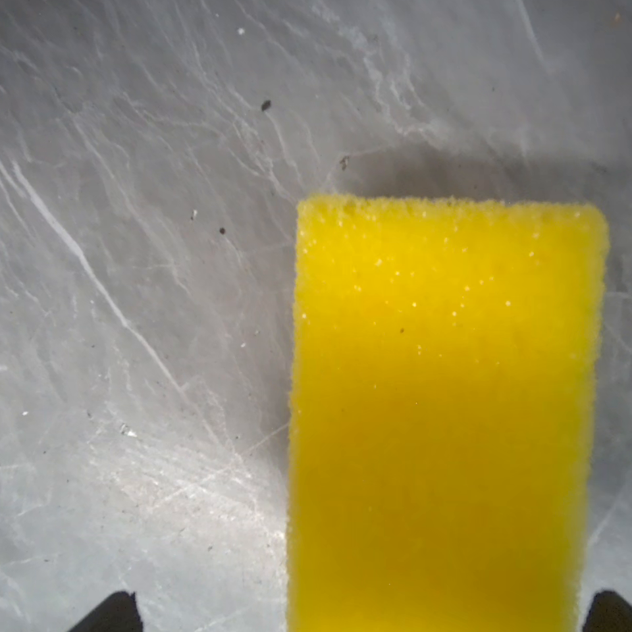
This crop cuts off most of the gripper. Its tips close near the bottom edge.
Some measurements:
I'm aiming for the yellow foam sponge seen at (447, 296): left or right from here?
right
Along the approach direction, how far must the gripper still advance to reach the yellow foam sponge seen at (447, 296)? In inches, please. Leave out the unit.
1.6
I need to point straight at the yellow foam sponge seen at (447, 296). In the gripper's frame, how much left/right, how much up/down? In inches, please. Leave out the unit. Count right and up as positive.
0.7, 2.1
